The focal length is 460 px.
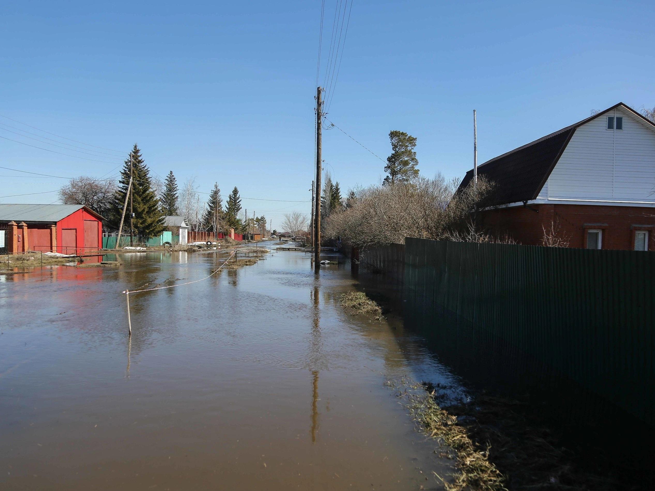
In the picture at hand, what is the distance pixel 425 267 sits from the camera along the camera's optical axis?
14640mm

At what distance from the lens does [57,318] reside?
34.4 feet

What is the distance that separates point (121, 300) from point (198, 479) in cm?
1068

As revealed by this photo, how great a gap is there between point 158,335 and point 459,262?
703 cm

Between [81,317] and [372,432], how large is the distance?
8586 mm

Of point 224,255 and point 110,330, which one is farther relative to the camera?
point 224,255

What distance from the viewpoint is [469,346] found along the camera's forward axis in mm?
8401

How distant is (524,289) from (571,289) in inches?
59.8

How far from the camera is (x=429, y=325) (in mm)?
10355

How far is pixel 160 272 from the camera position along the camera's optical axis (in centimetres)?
2215

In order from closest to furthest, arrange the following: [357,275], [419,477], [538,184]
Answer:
1. [419,477]
2. [538,184]
3. [357,275]

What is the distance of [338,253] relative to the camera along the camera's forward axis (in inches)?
1800

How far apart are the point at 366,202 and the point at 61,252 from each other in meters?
24.5

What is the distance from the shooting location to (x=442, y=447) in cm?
438

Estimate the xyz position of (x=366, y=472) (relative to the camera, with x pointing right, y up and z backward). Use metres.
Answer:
(0.33, -1.94, -3.93)

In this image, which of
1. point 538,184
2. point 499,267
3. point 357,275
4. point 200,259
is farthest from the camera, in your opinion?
point 200,259

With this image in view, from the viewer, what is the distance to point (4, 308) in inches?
458

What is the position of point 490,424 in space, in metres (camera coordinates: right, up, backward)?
(1.72, -1.89, -4.87)

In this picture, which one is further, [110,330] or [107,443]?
[110,330]

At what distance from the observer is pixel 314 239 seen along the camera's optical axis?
1195 inches

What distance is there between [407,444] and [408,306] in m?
8.94

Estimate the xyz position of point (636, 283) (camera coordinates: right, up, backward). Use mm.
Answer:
(3293, -403, -4897)
